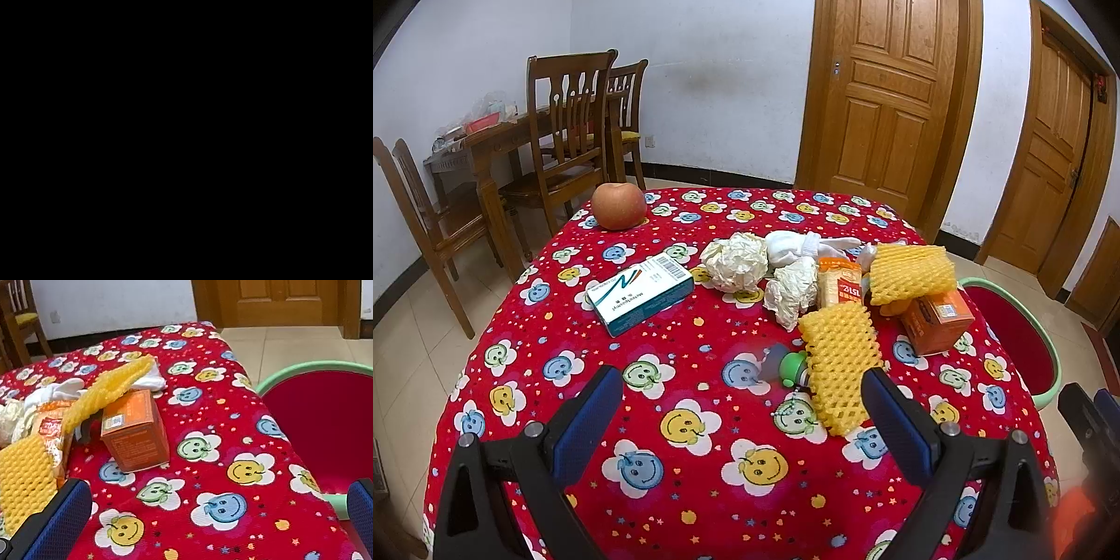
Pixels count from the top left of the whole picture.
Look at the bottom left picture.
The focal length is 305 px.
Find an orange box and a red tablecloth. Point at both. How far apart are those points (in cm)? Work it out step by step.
Orange box: at (136, 438), depth ~ 22.9 cm
Red tablecloth: at (210, 553), depth ~ 17.3 cm
Offset across the image ~ 8.9 cm
Depth offset = 22.9 - 17.3 = 5.6 cm
Straight-line distance = sqrt(offset across the image**2 + depth offset**2) = sqrt(8.9**2 + 5.6**2) = 10.5 cm
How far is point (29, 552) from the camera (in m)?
0.060
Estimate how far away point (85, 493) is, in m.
0.100
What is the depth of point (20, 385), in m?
0.444
